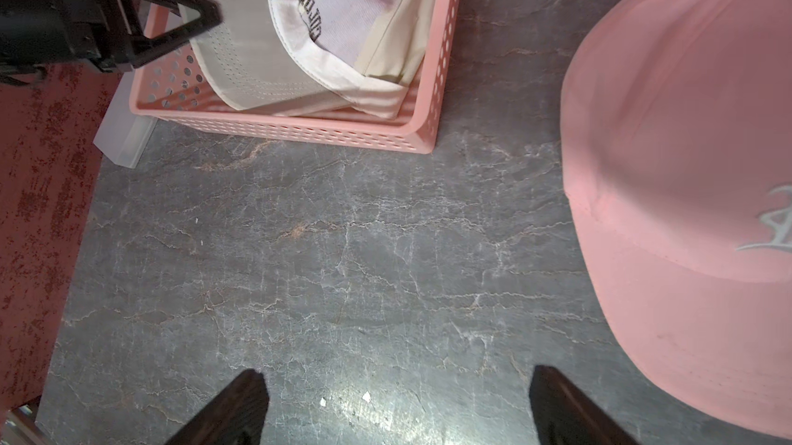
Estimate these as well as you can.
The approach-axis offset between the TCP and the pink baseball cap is 0.097 m.
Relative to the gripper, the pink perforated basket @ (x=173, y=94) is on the left.
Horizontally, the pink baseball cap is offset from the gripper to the right.
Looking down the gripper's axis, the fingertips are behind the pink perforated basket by 0.321 m.
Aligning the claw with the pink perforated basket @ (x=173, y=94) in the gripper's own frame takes 0.262 m left and 0.035 m up.
